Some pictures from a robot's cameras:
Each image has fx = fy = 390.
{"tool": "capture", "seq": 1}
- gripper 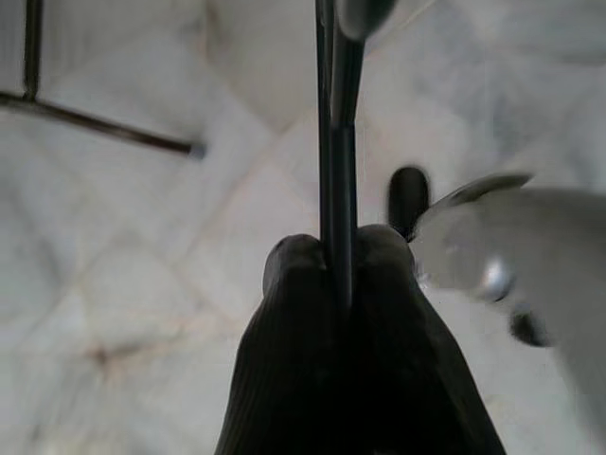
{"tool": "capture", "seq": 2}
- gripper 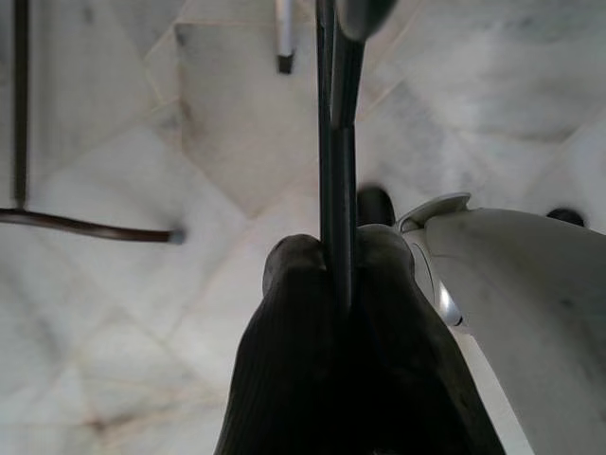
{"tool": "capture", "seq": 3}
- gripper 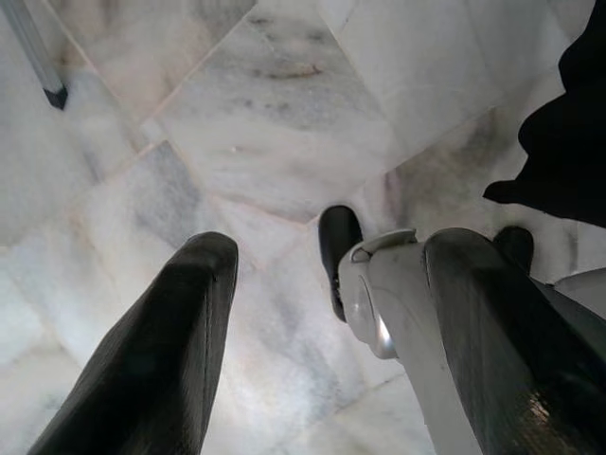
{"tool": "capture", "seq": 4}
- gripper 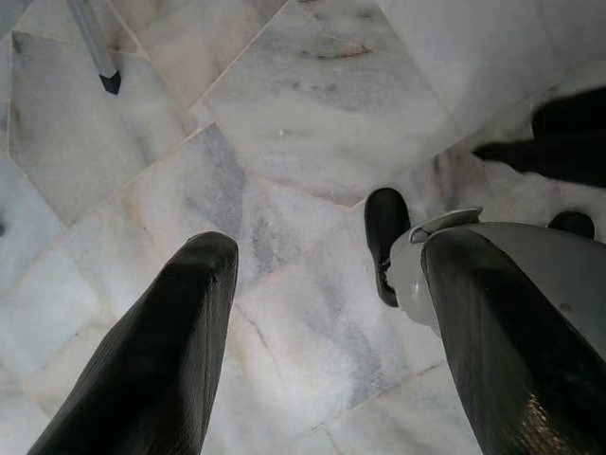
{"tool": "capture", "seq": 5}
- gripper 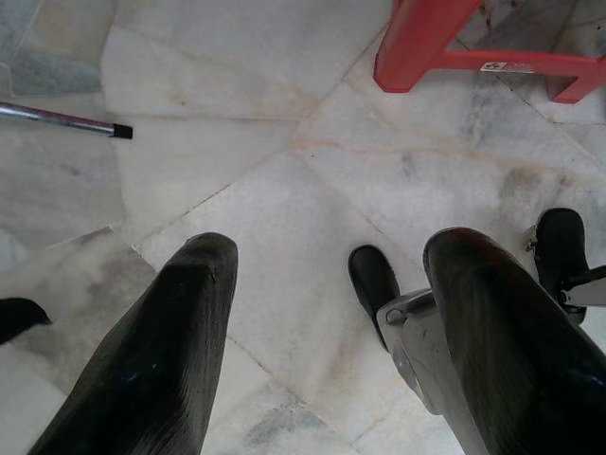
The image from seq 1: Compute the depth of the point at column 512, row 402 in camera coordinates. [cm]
65.5 centimeters

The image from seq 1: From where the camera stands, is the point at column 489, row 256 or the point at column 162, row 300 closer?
the point at column 489, row 256

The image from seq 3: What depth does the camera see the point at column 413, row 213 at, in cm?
63.2 centimeters

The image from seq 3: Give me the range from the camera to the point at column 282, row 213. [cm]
63.0 centimeters

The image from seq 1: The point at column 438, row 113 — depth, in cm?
60.3 centimeters

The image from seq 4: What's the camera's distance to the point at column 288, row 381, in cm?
67.0 centimeters

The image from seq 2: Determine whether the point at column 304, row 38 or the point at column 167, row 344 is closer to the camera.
the point at column 304, row 38

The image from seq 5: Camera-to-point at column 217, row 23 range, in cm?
65.2 centimeters

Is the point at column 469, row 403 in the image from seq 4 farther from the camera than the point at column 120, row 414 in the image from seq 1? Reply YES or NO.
NO

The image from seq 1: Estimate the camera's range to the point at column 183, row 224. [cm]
65.9 centimeters

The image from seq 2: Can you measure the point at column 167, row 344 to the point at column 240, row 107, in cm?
43.2 centimeters

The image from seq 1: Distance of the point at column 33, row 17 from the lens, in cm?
60.0 centimeters

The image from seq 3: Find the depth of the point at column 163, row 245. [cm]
63.5 centimeters

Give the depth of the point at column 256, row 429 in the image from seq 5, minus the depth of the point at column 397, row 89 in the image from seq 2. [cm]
9.2 centimeters

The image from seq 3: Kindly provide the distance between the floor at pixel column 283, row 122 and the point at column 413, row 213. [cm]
25.7 centimeters

